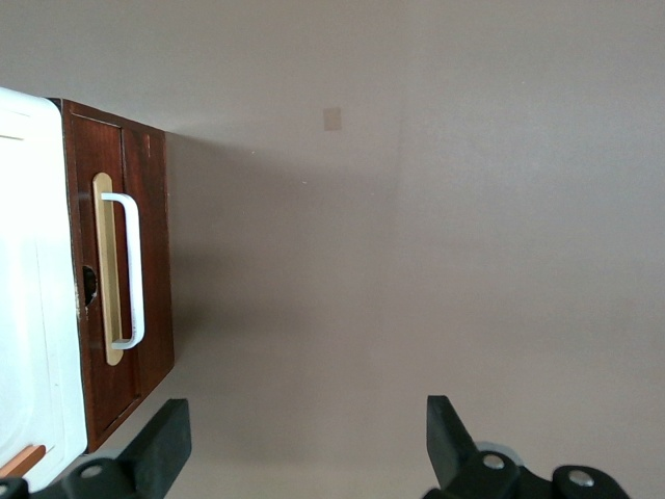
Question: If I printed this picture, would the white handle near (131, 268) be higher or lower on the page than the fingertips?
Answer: higher

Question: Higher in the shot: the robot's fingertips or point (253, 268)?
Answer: point (253, 268)

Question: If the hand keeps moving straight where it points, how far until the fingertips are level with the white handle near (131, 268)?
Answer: around 0.272 meters

